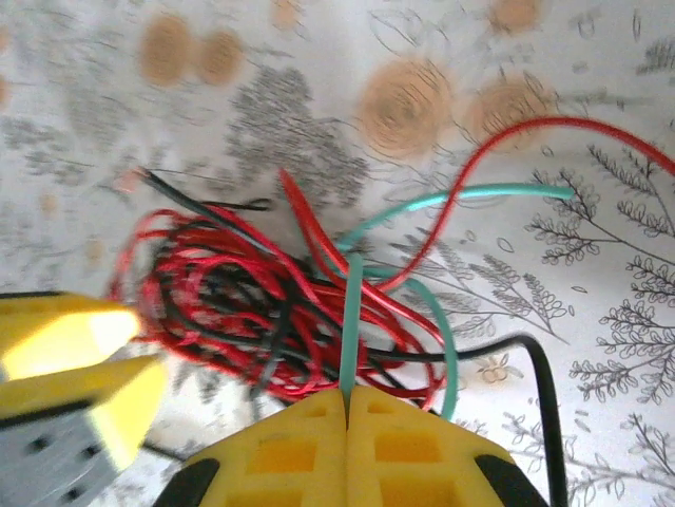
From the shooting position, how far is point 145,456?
0.814ft

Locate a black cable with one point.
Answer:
(545, 392)

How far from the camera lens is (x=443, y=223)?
0.539 feet

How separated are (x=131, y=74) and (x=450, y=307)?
0.732 feet

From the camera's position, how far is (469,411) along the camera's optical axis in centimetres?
16.3

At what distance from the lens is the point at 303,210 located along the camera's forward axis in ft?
0.611

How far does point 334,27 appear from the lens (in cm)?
18.2

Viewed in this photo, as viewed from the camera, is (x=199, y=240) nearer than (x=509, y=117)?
No

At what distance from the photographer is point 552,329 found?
149 mm

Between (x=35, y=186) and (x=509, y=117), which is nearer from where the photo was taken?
(x=509, y=117)

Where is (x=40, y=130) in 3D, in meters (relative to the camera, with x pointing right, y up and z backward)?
(-0.208, 0.085, -0.282)

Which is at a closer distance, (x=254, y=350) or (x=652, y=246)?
(x=652, y=246)

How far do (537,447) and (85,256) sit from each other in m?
0.274

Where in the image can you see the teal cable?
(349, 327)

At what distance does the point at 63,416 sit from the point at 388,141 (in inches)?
6.06

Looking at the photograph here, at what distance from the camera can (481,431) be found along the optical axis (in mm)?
162

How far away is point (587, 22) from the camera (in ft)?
0.461

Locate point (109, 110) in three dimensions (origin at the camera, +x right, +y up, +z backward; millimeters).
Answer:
(-142, 88, -250)

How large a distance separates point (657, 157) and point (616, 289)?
0.149 ft
